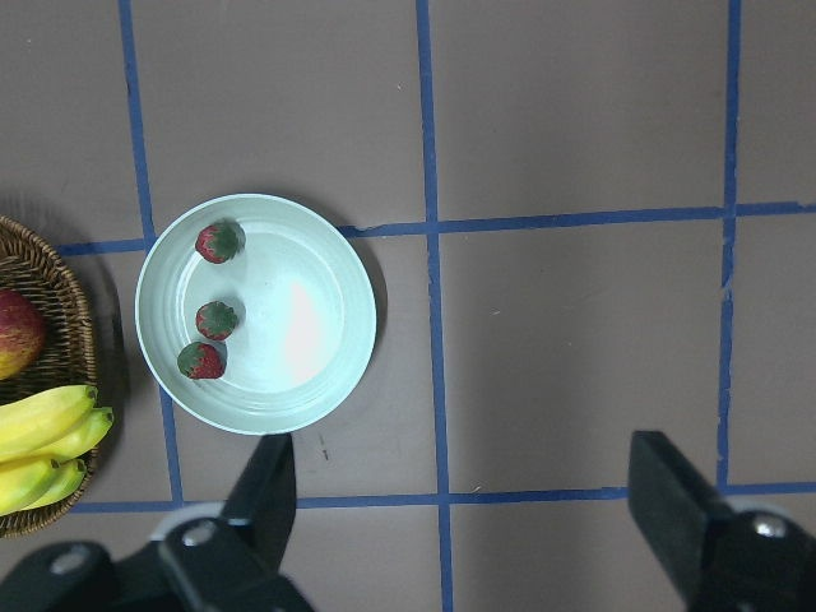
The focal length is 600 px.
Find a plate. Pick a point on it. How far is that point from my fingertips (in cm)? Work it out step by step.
Where the fingertips would meet: at (461, 448), depth: about 15.9 cm
Plate: at (327, 330), depth: about 49.9 cm
Forward = object depth - fingertip depth = 49.9 - 15.9 = 34.0 cm
Right of the fingertips: about -8.8 cm
Down from the fingertips: about -1.6 cm
Total distance = sqrt(forward^2 + right^2 + down^2) = sqrt(34.0^2 + (-8.8)^2 + (-1.6)^2) = 35.2 cm
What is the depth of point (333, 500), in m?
0.53
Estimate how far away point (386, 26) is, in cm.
46.9
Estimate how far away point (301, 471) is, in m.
0.53
